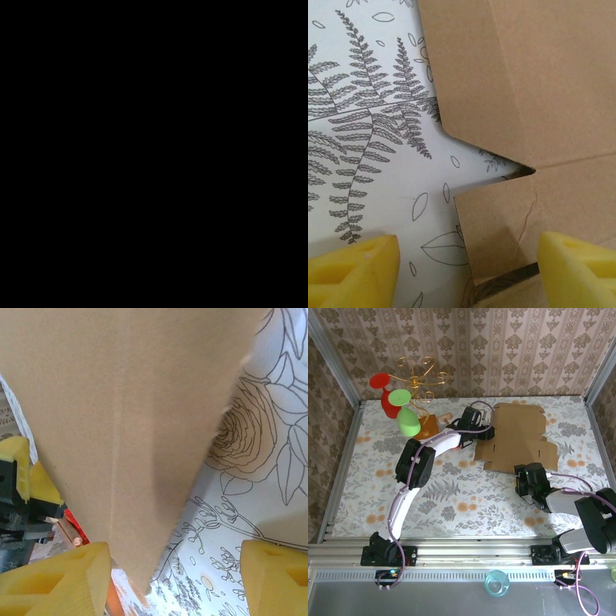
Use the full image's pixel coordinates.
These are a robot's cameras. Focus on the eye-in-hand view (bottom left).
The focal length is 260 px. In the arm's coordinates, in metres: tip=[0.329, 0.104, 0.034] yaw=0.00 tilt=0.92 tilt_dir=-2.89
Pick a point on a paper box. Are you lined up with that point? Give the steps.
Paper box: at (124, 394)
Spot straight below the gripper: (221, 522)
Error right in the picture ≈ -0.050 m
Error up in the picture ≈ 0.040 m
Picture right, in the arm's axes = (cos(yaw), sin(yaw)) = (cos(0.00), sin(0.00)) = (1.000, 0.000)
Picture up, in the arm's axes = (-sin(yaw), cos(yaw)) = (0.000, 1.000)
Move = error right × picture right + error up × picture up = -0.050 × (1.000, 0.000) + 0.040 × (0.000, 1.000) = (-0.050, 0.040) m
Goal = tip + move = (0.329, 0.104) + (-0.050, 0.040) = (0.279, 0.144) m
Distance to move = √((-0.050)² + 0.040²) = 0.064 m
Lined up (within 0.02 m)? 0.064 ≥ 0.02, so no
